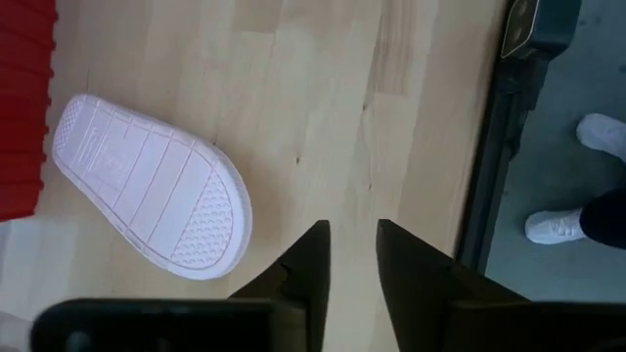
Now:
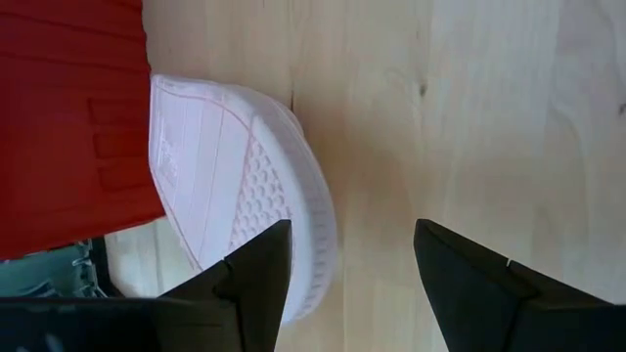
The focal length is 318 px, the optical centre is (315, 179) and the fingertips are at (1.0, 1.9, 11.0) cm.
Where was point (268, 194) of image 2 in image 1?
[220, 213]
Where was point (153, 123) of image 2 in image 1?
[75, 132]
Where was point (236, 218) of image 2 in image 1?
[188, 224]
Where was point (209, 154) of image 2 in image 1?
[171, 176]
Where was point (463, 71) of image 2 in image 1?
[317, 157]
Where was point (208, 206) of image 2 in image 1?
[162, 213]
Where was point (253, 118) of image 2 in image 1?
[217, 162]
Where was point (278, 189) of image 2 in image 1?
[226, 209]
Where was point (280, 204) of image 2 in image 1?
[227, 221]
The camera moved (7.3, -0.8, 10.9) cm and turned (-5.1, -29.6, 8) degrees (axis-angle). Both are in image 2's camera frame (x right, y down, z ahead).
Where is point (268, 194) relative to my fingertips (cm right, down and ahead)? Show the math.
In image 1: (220, 213)
Lens distortion: small
With the camera's turn undone = (220, 213) rotated by (5.1, 29.6, -8) degrees = (391, 185)
Shift in x = 391 - 268 = 123 px
Pixels from centre = 391 - 315 = 76 px
Depth = (focal length * move right - pixels from centre * move ahead) / shift = (318 * 7.3 - 76 * 10.9) / 123 = (2321.4 - 828.4) / 123 = 1493 / 123 = 12.1 cm
Right of the camera = (x - centre x) * depth / focal length = (268 - 315) * 12.1 / 318 = -1.8 cm
Down from the camera = (y - centre y) * depth / focal length = (194 - 179) * 12.1 / 318 = 0.6 cm
Offset = (right, down, depth) - fingertips = (-1.8, 0.6, 12.1) - (1.0, 1.9, 11.0) = (-2.8, -1.3, 1.1) cm
Would closing now pinch that exact spot? no
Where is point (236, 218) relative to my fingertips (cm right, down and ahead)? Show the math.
In image 1: (188, 224)
Lens distortion: small
With the camera's turn undone = (188, 224) rotated by (5.1, 29.6, -8) degrees = (364, 198)
Shift in x = 364 - 236 = 128 px
Pixels from centre = 364 - 315 = 49 px
Depth = (focal length * move right - pixels from centre * move ahead) / shift = (318 * 7.3 - 49 * 10.9) / 128 = (2321.4 - 534.1) / 128 = 1787.3 / 128 = 14.0 cm
Right of the camera = (x - centre x) * depth / focal length = (236 - 315) * 14.0 / 318 = -3.5 cm
Down from the camera = (y - centre y) * depth / focal length = (218 - 179) * 14.0 / 318 = 1.7 cm
Offset = (right, down, depth) - fingertips = (-3.5, 1.7, 14.0) - (1.0, 1.9, 11.0) = (-4.5, -0.2, 3.0) cm
Would closing now pinch that exact spot? no
